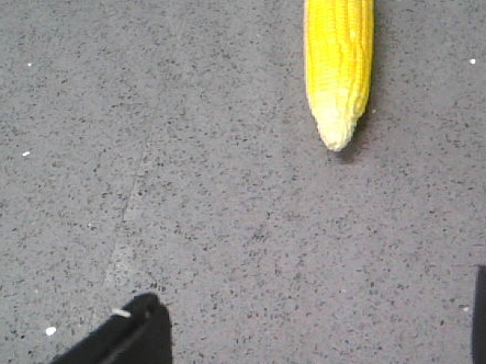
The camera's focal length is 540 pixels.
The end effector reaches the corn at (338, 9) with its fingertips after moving 11 mm right, 50 mm up and 291 mm forward.
